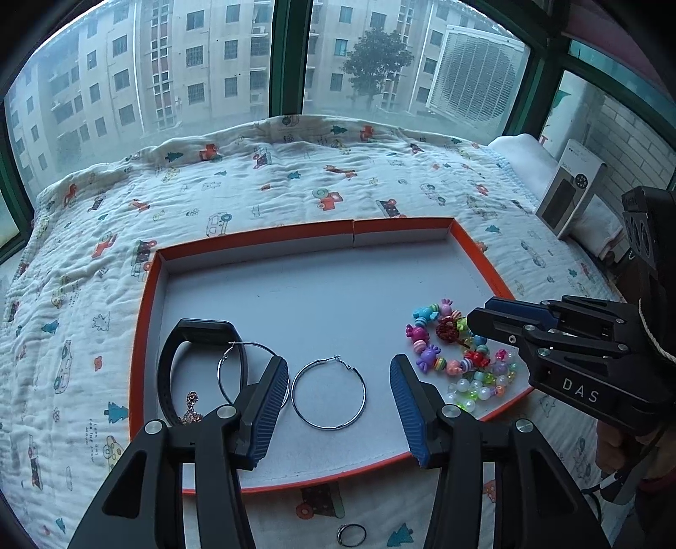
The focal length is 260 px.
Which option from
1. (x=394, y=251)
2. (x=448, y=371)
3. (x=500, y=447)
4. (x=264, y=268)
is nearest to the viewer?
(x=500, y=447)

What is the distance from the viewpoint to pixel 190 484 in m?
0.112

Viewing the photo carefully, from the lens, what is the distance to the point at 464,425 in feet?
0.223

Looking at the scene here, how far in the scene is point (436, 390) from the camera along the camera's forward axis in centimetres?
8.9

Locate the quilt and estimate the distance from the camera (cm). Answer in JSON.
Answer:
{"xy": [295, 181], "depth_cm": 31.0}

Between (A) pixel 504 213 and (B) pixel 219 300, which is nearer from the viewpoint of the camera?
(B) pixel 219 300

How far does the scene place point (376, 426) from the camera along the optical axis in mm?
152

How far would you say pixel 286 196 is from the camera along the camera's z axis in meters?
0.287

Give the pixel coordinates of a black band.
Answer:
[198,359]

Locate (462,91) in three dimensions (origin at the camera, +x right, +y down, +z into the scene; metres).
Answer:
(0.280, -0.461, 0.405)

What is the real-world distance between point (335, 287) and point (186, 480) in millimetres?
188

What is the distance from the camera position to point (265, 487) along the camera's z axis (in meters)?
0.099

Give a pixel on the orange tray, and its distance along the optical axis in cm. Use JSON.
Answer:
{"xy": [148, 320], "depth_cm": 15.8}

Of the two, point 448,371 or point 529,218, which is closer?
point 448,371

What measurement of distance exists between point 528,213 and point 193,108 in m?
0.611

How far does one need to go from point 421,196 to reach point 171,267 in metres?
0.313

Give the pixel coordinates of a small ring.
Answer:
[351,535]

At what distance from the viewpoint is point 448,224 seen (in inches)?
10.19

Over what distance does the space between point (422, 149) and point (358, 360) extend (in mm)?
431

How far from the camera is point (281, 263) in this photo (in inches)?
8.92

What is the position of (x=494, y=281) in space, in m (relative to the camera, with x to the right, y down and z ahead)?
(0.146, -0.012, 0.212)
